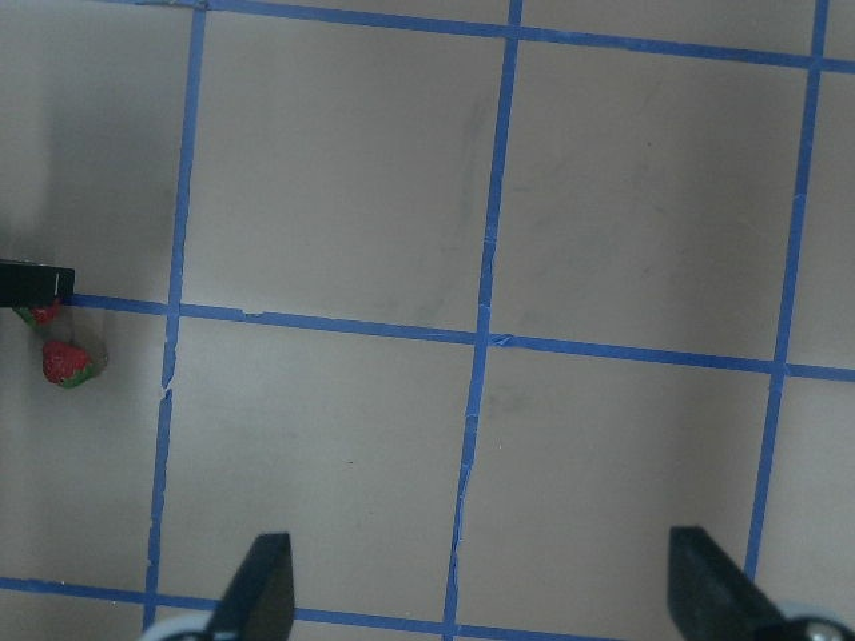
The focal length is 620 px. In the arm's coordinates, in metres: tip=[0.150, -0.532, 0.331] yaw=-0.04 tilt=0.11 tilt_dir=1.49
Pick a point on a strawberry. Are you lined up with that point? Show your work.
Strawberry: at (67, 366)
Where the gripper would land: (448, 399)
Gap right in the picture ≈ -0.284 m
Gap up in the picture ≈ 0.034 m
Picture right, in the arm's axes = (cos(yaw), sin(yaw)) = (cos(-0.04), sin(-0.04)) = (0.999, -0.040)
Picture up, in the arm's axes = (-sin(yaw), cos(yaw)) = (0.040, 0.999)
Move = gap right × picture right + gap up × picture up = -0.284 × (0.999, -0.040) + 0.034 × (0.040, 0.999) = (-0.282, 0.045) m
New position = tip + move = (0.150, -0.532) + (-0.282, 0.045) = (-0.132, -0.487) m
Distance to move = √((-0.282)² + 0.045²) = 0.286 m
Lined up (within 0.02 m)? 0.286 ≥ 0.02, so no
